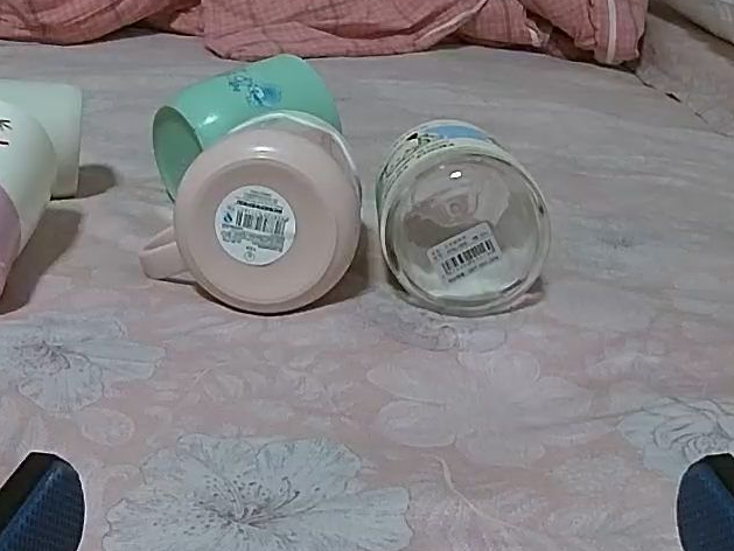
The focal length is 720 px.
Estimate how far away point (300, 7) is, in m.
0.99
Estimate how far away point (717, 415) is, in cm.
25.4
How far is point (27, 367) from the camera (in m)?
0.25
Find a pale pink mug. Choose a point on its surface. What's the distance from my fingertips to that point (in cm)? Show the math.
Where the fingertips would meet: at (389, 449), depth ≈ 12.9 cm
Pale pink mug: at (266, 228), depth ≈ 30.2 cm
Ahead = object depth − fingertip depth = 30.2 − 12.9 = 17.3 cm
Right of the fingertips ≈ -5.0 cm
Down from the fingertips ≈ -4.6 cm
Total distance = √(ahead² + right² + down²) = √(17.3² + (-5.0)² + (-4.6)²) = 18.6 cm
